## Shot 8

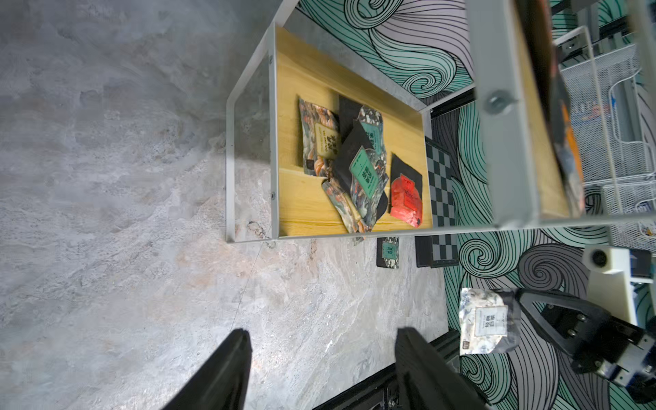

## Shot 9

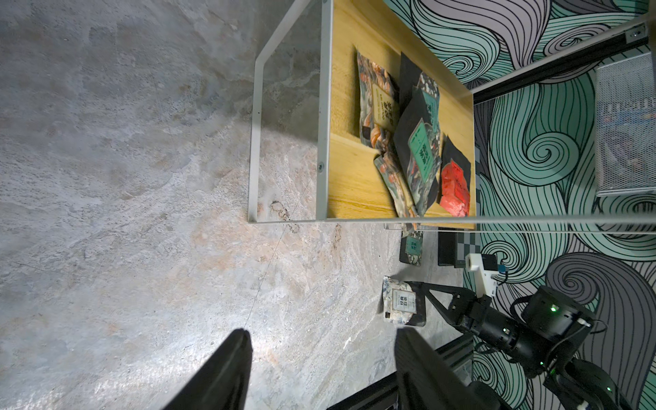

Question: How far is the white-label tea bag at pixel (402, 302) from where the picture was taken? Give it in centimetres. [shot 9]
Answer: 45.5 centimetres or so.

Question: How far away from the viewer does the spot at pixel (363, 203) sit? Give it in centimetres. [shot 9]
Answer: The camera is 18.8 centimetres from the spot at pixel (363, 203).

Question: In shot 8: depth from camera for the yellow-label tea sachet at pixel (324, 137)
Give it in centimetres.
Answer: The camera is 24.4 centimetres from the yellow-label tea sachet at pixel (324, 137).

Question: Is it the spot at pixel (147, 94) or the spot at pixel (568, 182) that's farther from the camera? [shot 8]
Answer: The more distant is the spot at pixel (147, 94).

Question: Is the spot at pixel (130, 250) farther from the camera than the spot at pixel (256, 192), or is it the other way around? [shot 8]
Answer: It's the spot at pixel (256, 192).

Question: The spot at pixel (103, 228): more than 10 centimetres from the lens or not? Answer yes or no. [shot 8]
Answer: yes

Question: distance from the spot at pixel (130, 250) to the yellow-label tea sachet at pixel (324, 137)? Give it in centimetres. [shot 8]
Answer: Roughly 25.2 centimetres in a straight line.

